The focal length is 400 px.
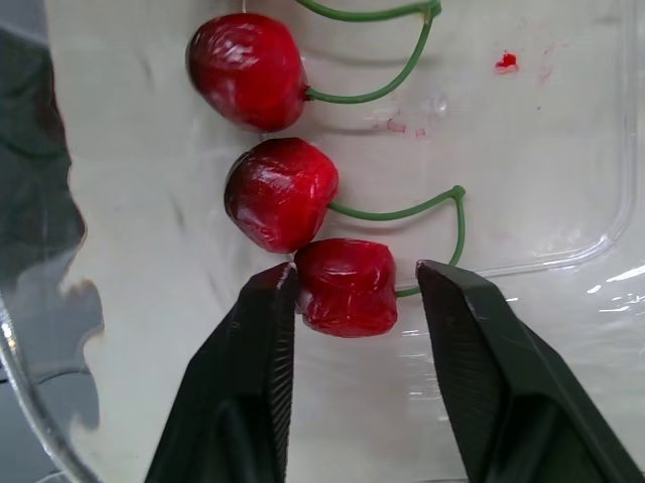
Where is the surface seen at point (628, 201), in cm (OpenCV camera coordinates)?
(8.5, -1.1, 10.9)

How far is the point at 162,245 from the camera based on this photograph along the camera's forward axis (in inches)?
5.09

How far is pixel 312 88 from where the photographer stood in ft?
0.366

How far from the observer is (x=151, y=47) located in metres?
0.115

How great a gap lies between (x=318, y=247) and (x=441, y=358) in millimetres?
41

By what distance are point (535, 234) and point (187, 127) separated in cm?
10.8

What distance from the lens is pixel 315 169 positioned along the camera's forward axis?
3.87 inches

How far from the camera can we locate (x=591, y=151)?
108 mm

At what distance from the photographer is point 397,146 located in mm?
113

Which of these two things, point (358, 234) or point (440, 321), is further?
point (358, 234)

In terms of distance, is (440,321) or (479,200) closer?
(440,321)

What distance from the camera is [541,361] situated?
61 mm

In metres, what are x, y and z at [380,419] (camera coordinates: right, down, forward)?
(0.018, 0.058, 0.129)

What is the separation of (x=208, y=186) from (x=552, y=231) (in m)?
0.104

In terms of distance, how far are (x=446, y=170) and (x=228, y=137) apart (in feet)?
0.213

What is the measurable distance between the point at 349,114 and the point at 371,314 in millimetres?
57

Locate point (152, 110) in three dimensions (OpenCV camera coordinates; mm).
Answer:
(-53, -40, 119)

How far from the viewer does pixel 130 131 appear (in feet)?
0.400

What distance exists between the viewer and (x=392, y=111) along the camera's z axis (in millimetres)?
111

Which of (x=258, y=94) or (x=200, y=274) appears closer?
(x=258, y=94)

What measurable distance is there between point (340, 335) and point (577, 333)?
0.073 m
